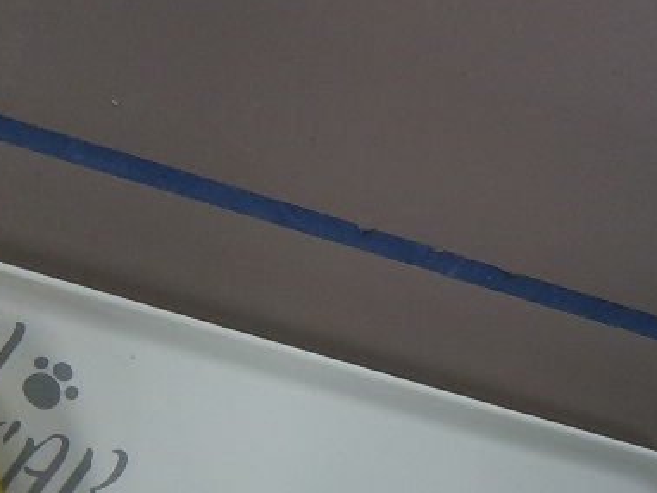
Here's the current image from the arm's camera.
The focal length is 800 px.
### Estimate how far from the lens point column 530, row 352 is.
324 millimeters

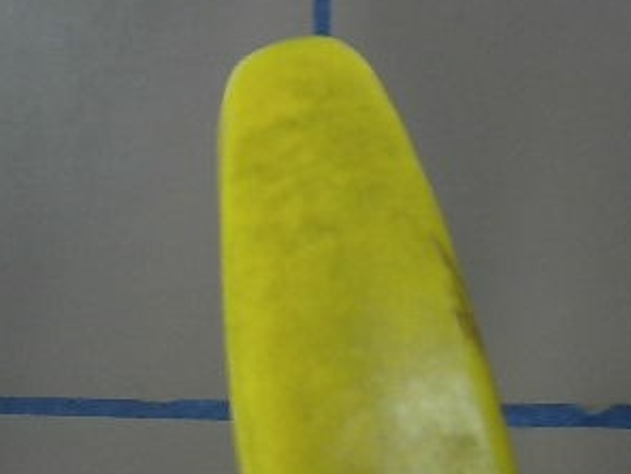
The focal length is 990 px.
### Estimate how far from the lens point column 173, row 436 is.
508 millimeters

